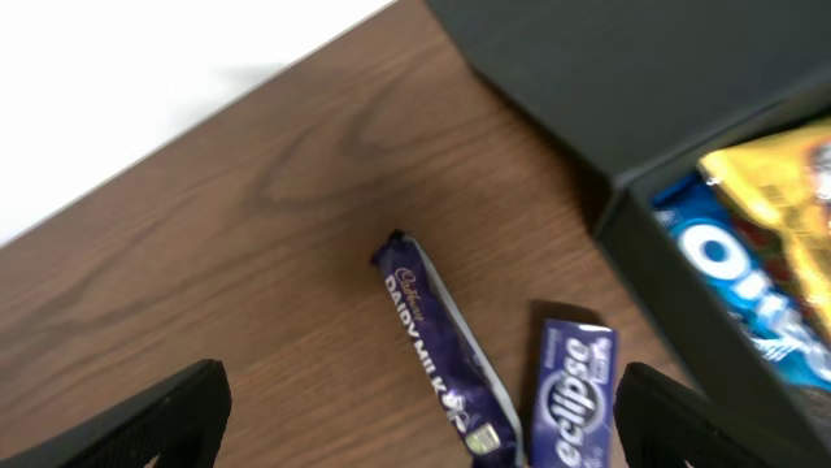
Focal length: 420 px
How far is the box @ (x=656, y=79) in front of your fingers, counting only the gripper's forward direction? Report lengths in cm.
14 centimeters along the approach axis.
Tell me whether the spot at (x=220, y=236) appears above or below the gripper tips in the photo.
The spot at (x=220, y=236) appears above the gripper tips in the photo.
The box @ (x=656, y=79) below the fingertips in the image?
No.
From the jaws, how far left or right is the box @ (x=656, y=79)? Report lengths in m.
About 0.11 meters right, I think.
